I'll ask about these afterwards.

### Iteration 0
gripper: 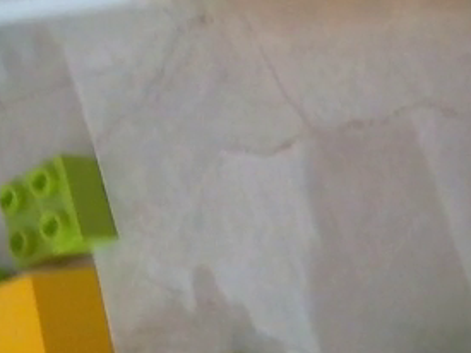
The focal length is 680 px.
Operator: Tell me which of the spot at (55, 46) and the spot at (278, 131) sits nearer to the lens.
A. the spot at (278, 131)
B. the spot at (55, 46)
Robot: A
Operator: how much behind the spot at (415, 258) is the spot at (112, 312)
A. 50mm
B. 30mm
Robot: A

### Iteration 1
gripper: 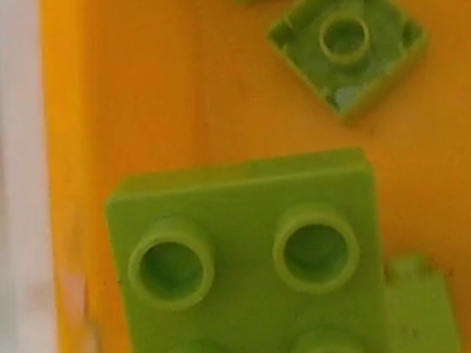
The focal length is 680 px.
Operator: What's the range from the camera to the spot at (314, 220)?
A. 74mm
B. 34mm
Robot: A

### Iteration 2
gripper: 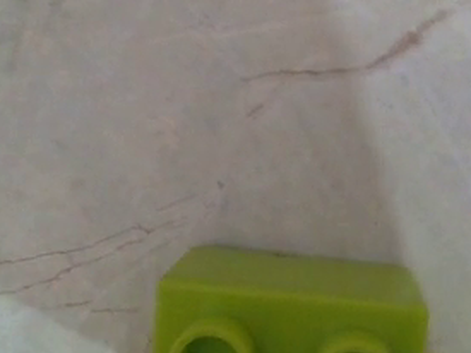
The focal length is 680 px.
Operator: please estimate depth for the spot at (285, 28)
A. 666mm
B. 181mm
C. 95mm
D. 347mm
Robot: C
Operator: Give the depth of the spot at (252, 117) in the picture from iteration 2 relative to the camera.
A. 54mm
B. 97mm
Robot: B

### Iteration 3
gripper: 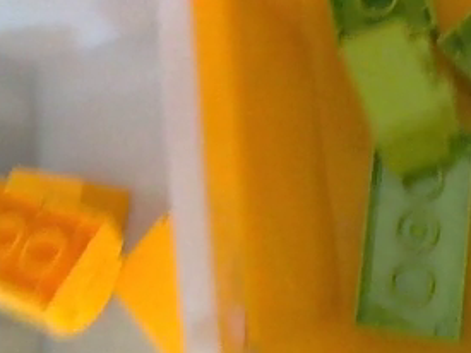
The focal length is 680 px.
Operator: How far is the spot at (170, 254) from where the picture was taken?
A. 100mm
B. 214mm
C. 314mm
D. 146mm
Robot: B
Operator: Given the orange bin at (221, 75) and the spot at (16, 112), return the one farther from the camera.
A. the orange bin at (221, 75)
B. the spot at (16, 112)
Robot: B
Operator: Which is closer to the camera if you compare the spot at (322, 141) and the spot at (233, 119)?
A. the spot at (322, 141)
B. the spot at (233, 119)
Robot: B
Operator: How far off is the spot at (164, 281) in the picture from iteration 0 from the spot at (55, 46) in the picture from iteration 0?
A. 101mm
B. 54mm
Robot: A
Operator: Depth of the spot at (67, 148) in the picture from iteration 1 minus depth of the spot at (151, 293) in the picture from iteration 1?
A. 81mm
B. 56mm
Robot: B
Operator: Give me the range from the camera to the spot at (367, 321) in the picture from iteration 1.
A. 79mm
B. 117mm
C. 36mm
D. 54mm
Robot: A
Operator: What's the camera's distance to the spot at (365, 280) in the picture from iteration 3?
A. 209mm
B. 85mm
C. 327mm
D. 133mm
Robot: A
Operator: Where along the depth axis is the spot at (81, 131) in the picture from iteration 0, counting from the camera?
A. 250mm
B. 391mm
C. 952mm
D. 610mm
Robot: A
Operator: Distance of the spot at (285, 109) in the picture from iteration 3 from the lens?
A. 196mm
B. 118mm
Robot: A
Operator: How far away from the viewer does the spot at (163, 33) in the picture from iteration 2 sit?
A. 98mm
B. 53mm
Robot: A
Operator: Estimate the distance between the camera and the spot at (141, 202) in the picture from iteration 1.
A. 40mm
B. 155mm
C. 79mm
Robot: C
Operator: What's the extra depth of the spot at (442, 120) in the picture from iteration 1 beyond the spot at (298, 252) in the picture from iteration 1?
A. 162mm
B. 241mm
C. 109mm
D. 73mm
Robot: C
